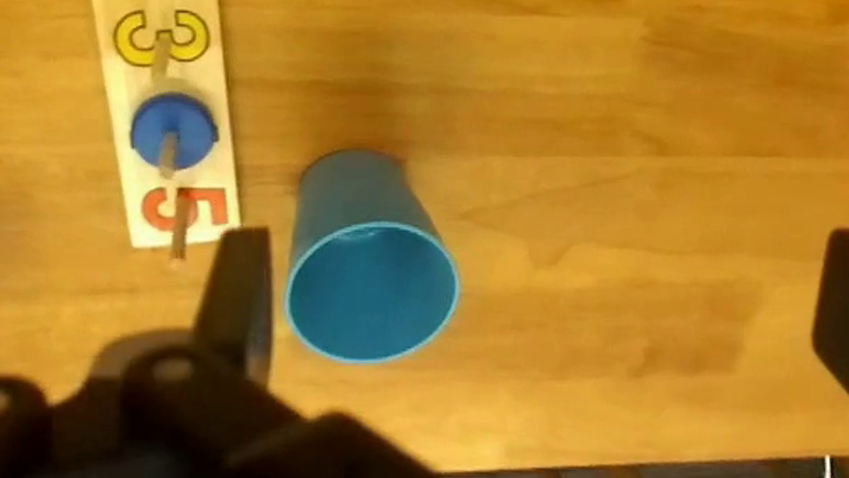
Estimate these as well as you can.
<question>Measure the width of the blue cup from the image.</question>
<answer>about 7.6 centimetres</answer>
